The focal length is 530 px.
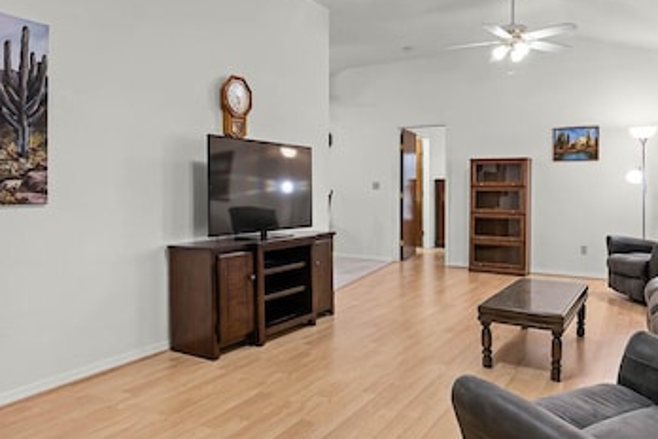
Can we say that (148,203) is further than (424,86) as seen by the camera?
No

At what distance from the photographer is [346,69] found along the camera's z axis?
7994 millimetres

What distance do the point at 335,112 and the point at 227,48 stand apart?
161 inches

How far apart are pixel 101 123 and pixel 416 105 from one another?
5.12 metres

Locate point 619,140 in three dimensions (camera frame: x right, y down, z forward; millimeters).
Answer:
(3502, -967, 6353)

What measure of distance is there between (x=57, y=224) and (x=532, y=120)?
575 cm

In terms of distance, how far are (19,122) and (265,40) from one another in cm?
226

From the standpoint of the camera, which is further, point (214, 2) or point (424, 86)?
point (424, 86)

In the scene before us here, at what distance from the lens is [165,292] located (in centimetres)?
375

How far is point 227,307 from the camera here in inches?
141

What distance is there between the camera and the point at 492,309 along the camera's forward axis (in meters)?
3.29

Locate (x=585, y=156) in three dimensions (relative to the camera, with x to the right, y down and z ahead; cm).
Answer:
(316, -80, 651)

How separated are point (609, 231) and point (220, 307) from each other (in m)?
5.10

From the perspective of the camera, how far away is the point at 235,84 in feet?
13.6

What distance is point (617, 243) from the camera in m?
5.56

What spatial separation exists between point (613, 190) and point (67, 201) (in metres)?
6.00

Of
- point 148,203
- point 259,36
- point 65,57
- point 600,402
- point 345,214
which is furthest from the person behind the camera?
point 345,214

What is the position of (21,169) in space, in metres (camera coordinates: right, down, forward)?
(-1.65, -0.28, 2.84)

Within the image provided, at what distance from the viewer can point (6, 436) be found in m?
2.53

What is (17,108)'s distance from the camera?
2801 millimetres

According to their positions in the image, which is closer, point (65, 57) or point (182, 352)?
point (65, 57)

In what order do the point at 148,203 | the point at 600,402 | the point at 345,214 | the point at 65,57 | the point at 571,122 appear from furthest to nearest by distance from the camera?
1. the point at 345,214
2. the point at 571,122
3. the point at 148,203
4. the point at 65,57
5. the point at 600,402

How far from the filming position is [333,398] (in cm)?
295
